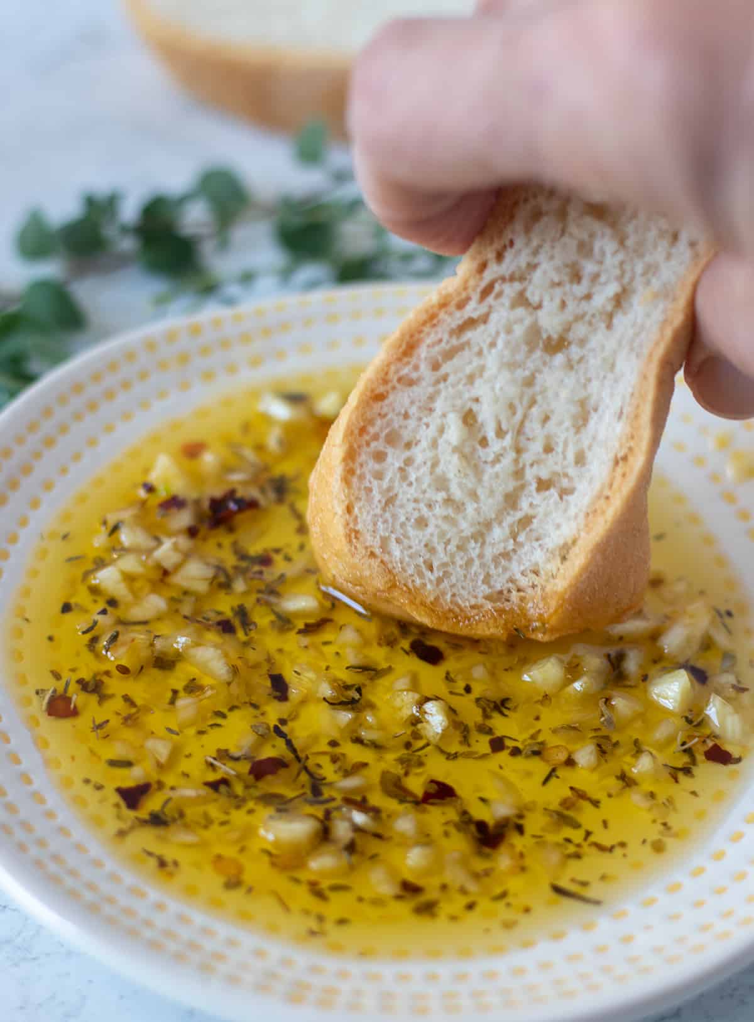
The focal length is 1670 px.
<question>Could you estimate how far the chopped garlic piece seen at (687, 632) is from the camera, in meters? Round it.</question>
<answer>0.25 meters, roughly.</answer>
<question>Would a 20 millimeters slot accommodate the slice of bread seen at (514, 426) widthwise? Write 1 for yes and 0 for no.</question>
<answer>0</answer>
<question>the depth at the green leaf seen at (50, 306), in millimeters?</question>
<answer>Depth: 344 millimeters.</answer>
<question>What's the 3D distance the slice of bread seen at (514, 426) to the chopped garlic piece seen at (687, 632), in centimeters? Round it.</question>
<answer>Close to 4 centimeters.</answer>
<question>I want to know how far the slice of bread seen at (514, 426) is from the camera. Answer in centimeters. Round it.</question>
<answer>25 centimeters.</answer>
